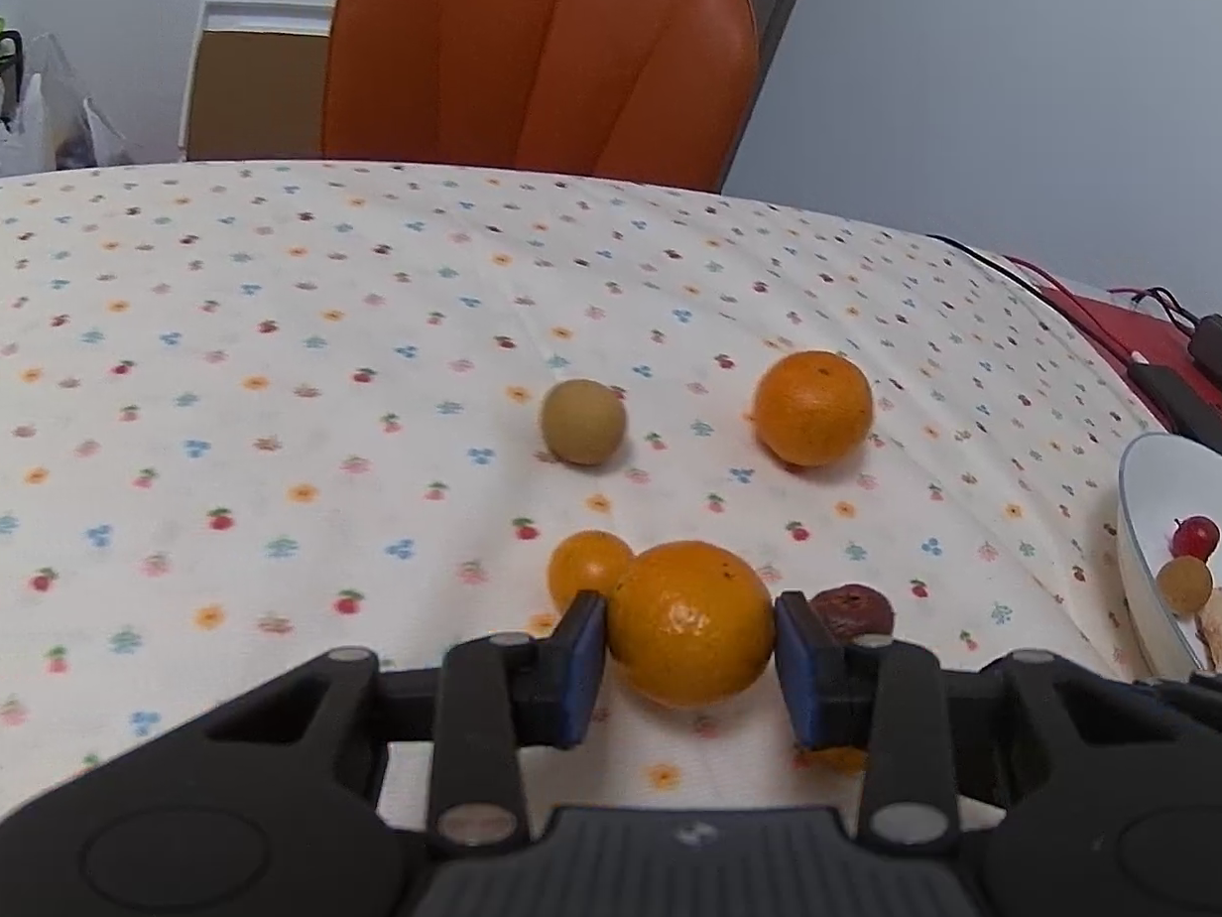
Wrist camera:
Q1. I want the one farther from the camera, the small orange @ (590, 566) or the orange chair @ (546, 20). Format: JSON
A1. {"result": "orange chair"}

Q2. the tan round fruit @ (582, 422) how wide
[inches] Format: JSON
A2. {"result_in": 1.1}

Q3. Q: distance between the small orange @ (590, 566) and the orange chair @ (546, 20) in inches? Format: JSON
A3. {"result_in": 31.3}

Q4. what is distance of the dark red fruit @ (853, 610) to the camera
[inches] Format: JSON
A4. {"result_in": 7.8}

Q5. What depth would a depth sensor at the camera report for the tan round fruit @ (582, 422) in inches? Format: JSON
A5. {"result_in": 8.9}

